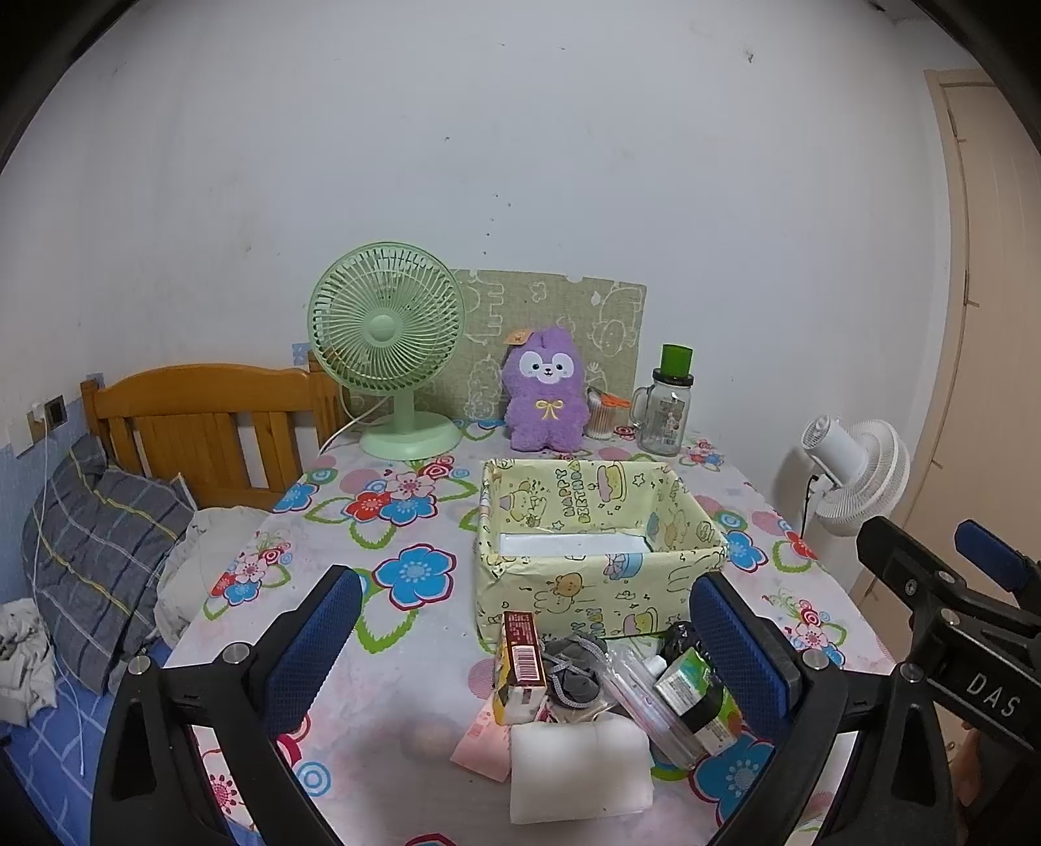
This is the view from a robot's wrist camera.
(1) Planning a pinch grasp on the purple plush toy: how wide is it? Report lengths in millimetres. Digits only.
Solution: 125
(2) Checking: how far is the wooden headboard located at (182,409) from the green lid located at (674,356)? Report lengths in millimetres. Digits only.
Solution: 1044
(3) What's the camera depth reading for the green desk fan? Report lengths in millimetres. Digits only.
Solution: 458
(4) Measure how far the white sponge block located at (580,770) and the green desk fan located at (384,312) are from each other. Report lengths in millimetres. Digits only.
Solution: 504
